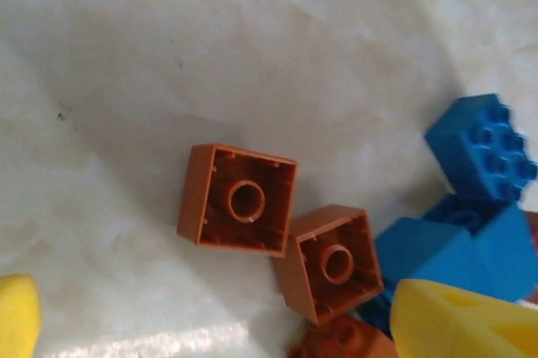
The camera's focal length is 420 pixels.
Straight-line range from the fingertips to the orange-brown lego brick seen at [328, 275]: 3 inches.
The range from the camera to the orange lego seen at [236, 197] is 6 inches.
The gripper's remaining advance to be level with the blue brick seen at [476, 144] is 4 inches.
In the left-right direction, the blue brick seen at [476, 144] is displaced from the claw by 4 inches right.
